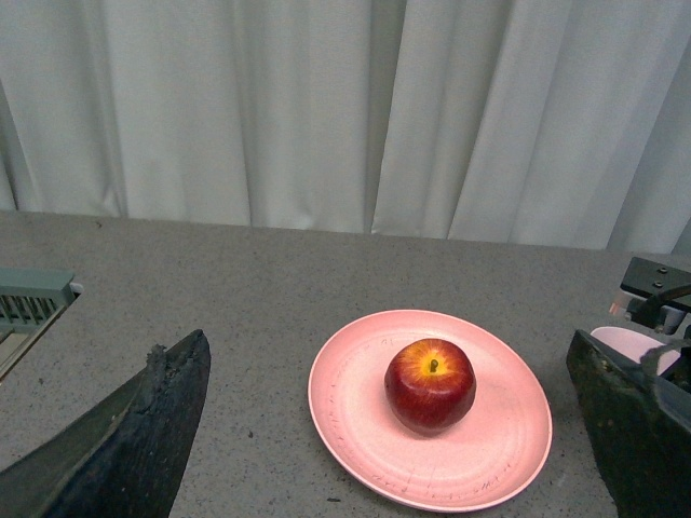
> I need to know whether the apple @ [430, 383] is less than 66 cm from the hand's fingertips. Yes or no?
yes
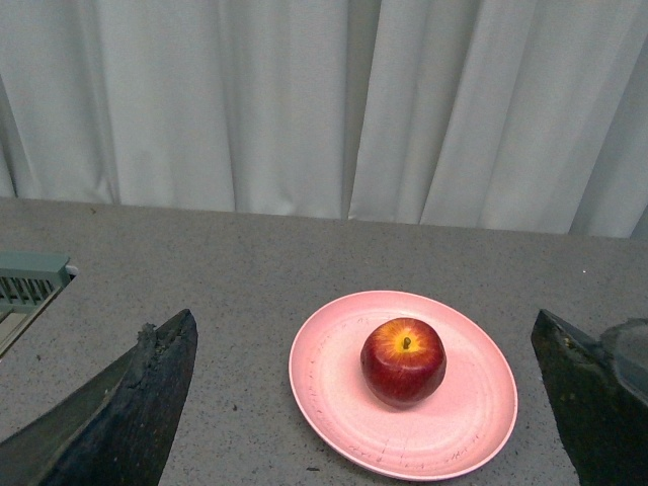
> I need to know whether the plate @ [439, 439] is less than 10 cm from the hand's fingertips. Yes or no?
no
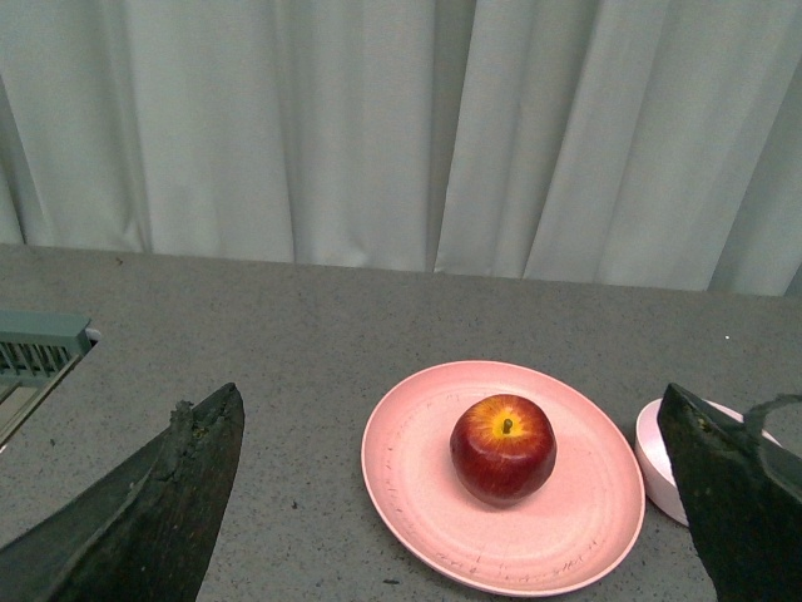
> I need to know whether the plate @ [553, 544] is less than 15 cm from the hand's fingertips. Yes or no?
no
